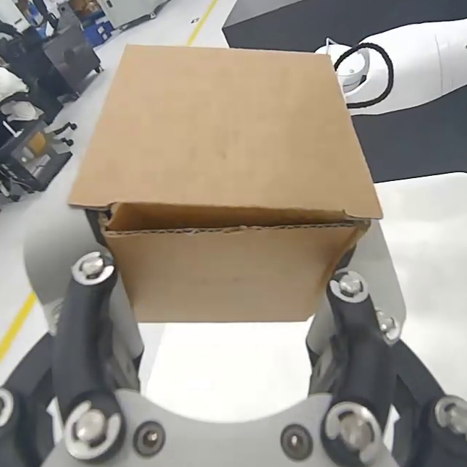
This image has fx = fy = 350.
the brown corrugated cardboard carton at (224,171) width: 0.081 m
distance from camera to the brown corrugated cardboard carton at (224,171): 0.095 m
